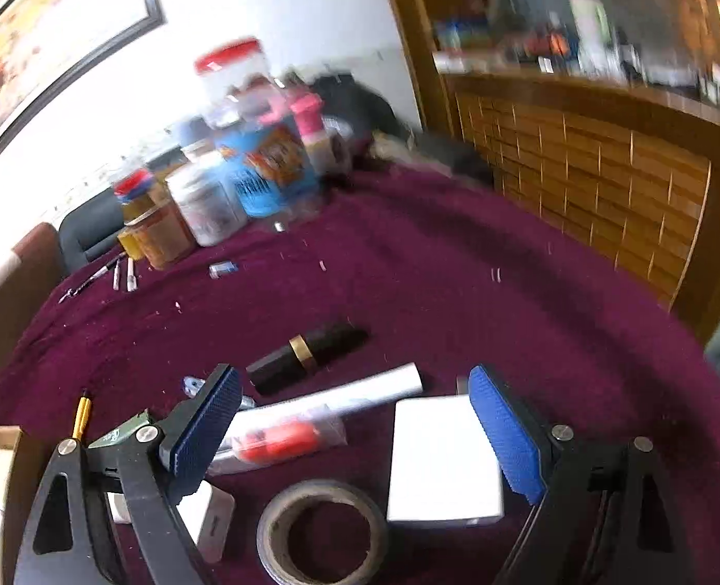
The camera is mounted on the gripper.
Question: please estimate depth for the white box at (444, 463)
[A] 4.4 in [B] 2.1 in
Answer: A

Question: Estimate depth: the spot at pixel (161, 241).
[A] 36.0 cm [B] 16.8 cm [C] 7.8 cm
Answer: A

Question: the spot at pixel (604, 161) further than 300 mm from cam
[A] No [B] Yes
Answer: B

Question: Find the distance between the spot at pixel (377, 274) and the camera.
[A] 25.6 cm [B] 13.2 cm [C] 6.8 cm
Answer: A

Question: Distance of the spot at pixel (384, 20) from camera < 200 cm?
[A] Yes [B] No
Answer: A

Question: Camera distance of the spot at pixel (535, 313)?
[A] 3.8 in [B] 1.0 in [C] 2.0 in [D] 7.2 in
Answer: D

